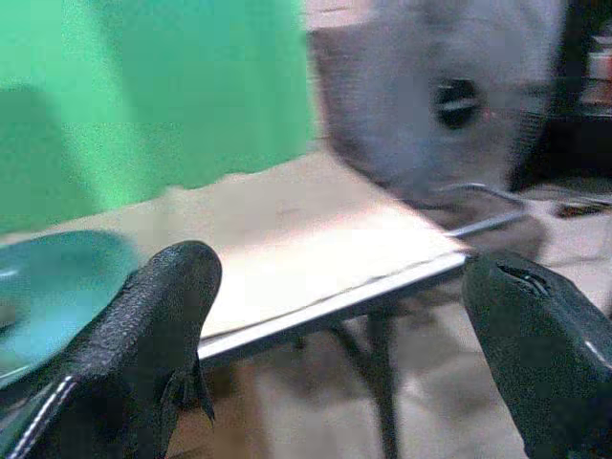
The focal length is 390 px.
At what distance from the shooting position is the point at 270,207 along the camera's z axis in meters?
0.48

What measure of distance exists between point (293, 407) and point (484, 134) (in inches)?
30.06

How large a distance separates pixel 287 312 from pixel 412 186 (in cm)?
65.7

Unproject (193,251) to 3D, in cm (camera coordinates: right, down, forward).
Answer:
(-2.6, 0.5, 8.9)

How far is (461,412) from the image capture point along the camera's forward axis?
0.86 meters

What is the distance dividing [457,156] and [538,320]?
2.755 ft

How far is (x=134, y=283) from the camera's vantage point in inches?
2.91

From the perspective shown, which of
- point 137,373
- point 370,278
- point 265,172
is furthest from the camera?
point 265,172

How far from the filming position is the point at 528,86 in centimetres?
81.1

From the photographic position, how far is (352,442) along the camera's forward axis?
2.774 feet

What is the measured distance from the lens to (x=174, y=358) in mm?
73

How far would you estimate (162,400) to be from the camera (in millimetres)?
69

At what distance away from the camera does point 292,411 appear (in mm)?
931

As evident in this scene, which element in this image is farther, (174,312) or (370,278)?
(370,278)

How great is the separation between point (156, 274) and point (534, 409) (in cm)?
7.7

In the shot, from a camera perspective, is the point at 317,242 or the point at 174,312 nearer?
the point at 174,312

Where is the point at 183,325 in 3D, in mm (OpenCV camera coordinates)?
(-25, 19, 77)

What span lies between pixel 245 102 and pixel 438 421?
30.33 inches

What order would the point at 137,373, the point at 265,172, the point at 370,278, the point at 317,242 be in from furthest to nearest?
the point at 265,172, the point at 317,242, the point at 370,278, the point at 137,373

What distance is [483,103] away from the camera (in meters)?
0.79

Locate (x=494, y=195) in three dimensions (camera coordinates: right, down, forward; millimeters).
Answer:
(442, -86, 923)

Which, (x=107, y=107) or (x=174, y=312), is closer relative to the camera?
(x=174, y=312)

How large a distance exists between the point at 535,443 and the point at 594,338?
2.4cm
